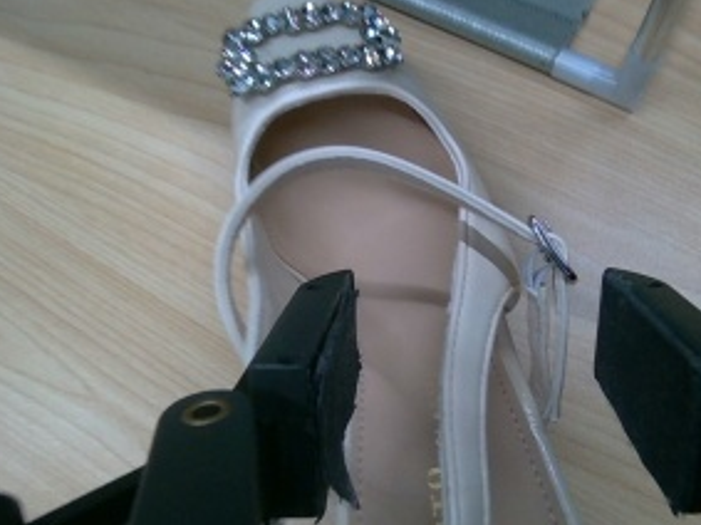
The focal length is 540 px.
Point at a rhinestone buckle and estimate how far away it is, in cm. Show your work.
Position in the image: (248, 75)
Edges: (219, 62), (391, 27)
Apparent size = sqrt((391 - 219)**2 + (62 - 27)**2) = 176 px
Physical size ~ 5.5 cm
Distance from the camera = focal length * physical size / apparent size = 540 * 5.5 / 176 = 16.9 cm
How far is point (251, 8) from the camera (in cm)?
22.0
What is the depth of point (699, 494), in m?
0.07
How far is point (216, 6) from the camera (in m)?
0.23
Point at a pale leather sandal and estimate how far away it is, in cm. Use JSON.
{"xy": [362, 201], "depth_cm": 18.7}
